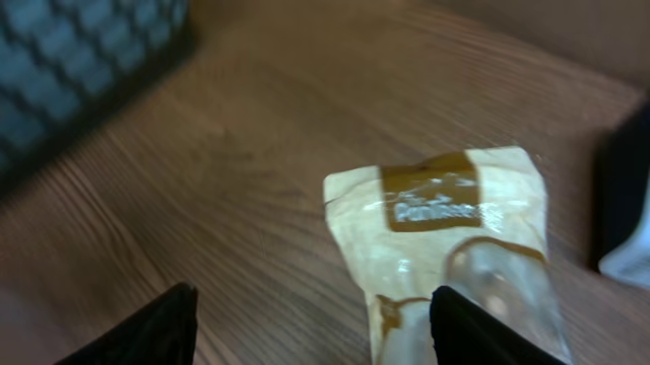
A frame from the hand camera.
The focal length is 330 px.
Tell the distance of the fingers tips to the pouch at (447,223). Measure in inches.
Around 6.6 inches.
